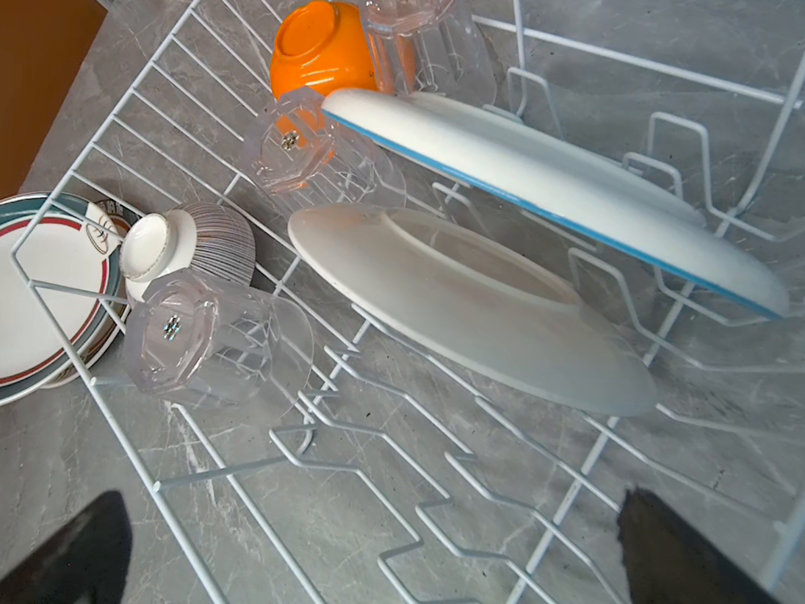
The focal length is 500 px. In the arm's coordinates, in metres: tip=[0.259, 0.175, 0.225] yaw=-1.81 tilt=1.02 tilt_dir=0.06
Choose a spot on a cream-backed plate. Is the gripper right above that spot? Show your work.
Cream-backed plate: pixel (407, 245)
Going straight down, the gripper lands at: (542, 508)
Error right in the image ≈ -0.014 m
Error up in the image ≈ 0.084 m
Image right, in the arm's axes = (cos(yaw), sin(yaw)) = (cos(-1.81), sin(-1.81)) = (-0.237, -0.972)
Image up, in the arm's axes = (-sin(yaw), cos(yaw)) = (0.972, -0.237)
Move = error right × image right + error up × image up = -0.014 × (-0.237, -0.972) + 0.084 × (0.972, -0.237) = (0.085, -0.006) m
Target = tip + move = (0.259, 0.175) + (0.085, -0.006) = (0.344, 0.169) m
Length of the move = √(0.085² + (-0.006)²) = 0.085 m
Lined up (within 0.02 m)? 0.085 ≥ 0.02, so no
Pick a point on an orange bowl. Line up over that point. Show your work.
Orange bowl: pixel (319, 46)
Going straight down, the gripper lands at: (542, 508)
Error right in the image ≈ -0.104 m
Error up in the image ≈ 0.290 m
Image right, in the arm's axes = (cos(yaw), sin(yaw)) = (cos(-1.81), sin(-1.81)) = (-0.237, -0.972)
Image up, in the arm's axes = (-sin(yaw), cos(yaw)) = (0.972, -0.237)
Move = error right × image right + error up × image up = -0.104 × (-0.237, -0.972) + 0.290 × (0.972, -0.237) = (0.307, 0.032) m
Target = tip + move = (0.259, 0.175) + (0.307, 0.032) = (0.566, 0.207) m
Length of the move = √(0.307² + 0.032²) = 0.309 m
Lined up already (within 0.02 m)? 0.309 ≥ 0.02, so no
